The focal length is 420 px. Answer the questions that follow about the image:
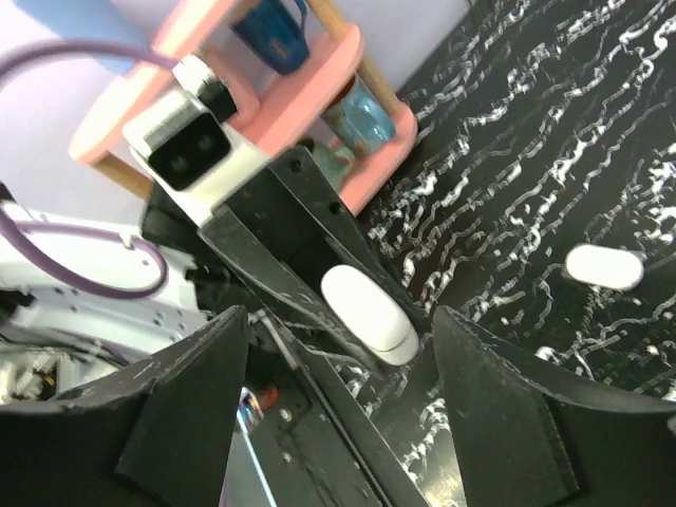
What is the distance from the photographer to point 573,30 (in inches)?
24.15

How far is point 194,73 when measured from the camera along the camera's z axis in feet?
0.725

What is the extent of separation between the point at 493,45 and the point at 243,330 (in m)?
0.745

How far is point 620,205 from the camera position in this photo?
1.477 feet

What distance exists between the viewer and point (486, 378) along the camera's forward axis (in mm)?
89

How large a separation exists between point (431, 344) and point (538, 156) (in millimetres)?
286

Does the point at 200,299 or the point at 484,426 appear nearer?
the point at 484,426

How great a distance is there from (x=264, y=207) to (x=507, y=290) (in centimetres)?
34.6

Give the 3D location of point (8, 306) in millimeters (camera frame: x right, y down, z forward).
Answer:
(-319, 47, 391)

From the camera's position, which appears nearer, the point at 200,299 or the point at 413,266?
the point at 200,299

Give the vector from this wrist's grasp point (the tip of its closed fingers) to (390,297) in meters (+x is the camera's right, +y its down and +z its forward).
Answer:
(0.024, -0.001, 0.043)

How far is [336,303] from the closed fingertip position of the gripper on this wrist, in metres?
0.048

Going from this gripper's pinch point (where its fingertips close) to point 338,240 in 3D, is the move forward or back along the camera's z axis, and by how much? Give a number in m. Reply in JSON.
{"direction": "forward", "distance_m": 0.069}

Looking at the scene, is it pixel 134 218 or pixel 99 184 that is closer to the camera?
pixel 99 184

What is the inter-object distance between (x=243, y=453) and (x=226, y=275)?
36.2cm

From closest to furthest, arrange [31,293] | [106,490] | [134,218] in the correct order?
[106,490] → [31,293] → [134,218]

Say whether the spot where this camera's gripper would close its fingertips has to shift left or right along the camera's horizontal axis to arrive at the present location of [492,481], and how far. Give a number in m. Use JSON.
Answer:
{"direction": "right", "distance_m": 0.034}

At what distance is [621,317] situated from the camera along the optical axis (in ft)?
1.308

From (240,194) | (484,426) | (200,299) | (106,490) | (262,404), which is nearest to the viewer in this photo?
(106,490)

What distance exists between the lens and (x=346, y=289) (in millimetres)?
196

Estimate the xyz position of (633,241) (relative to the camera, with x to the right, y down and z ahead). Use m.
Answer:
(0.302, -0.017, 0.425)

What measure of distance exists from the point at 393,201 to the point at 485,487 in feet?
1.941

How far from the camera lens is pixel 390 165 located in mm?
672

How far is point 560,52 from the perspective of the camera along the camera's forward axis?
60.8 cm

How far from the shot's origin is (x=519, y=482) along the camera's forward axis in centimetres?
7.4

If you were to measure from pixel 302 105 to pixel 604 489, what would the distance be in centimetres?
58.4

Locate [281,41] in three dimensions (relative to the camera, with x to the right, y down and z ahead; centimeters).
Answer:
(-8.8, -31.3, 59.5)
